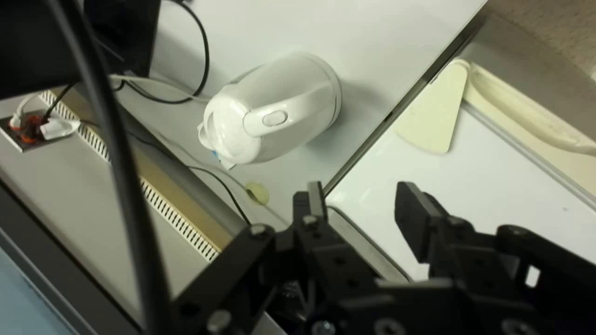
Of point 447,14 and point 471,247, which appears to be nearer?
point 471,247

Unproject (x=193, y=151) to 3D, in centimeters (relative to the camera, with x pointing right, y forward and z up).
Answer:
(-32.0, 103.1, 5.2)

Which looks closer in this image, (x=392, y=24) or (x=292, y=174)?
(x=392, y=24)

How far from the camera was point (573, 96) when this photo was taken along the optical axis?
566 mm

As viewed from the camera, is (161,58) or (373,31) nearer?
(373,31)

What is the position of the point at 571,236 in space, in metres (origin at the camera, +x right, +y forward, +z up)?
(0.323, 0.406, -0.080)

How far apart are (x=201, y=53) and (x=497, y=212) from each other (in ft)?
2.455

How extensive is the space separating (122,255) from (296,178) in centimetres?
42.9

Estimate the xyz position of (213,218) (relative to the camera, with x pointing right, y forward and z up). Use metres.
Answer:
(-0.225, 0.901, -0.132)

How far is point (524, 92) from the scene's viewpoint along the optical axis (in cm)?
41.0

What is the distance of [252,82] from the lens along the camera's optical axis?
1.848 ft

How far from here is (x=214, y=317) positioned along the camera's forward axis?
8.3 cm

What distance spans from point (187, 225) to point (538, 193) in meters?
0.718

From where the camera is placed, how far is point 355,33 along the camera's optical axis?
645mm

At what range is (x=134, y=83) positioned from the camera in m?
1.052

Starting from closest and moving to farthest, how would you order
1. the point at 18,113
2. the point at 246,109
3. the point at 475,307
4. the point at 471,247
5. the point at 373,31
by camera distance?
the point at 475,307 < the point at 471,247 < the point at 246,109 < the point at 373,31 < the point at 18,113

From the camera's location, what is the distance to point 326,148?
2.555 ft

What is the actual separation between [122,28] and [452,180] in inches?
37.56

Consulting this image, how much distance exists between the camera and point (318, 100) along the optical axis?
600 mm

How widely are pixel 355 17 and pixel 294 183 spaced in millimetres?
412

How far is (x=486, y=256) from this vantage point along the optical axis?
0.099 meters

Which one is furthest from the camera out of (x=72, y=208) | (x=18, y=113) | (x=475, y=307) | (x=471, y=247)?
(x=18, y=113)

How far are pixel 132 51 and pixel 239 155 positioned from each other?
0.626 meters
